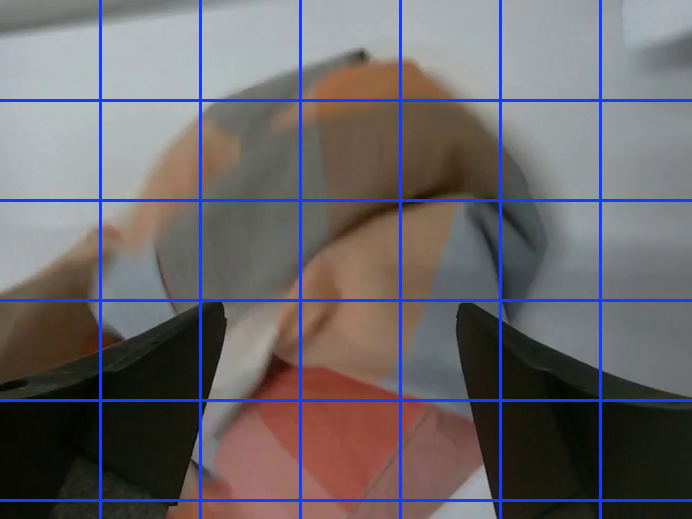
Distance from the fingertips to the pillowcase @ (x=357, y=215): 9.8 cm.
